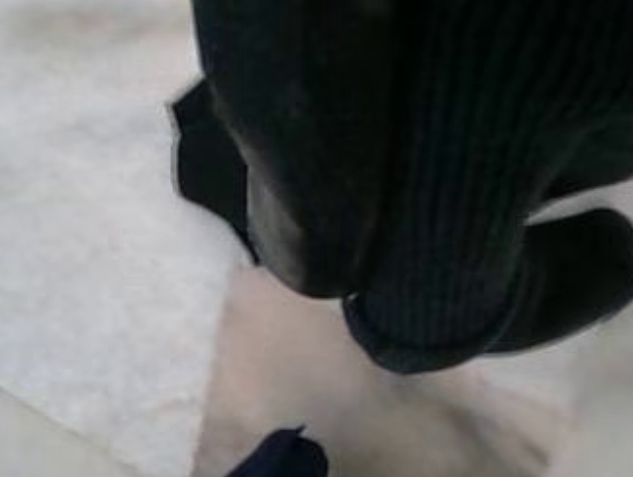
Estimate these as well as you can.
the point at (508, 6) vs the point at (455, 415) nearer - The point at (508, 6)
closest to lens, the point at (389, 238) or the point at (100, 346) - The point at (389, 238)
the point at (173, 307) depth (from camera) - 26.8 inches
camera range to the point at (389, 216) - 2.6 inches
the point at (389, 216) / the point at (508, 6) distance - 0.8 inches
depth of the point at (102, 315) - 27.4 inches
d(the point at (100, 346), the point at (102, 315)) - 1.1 inches
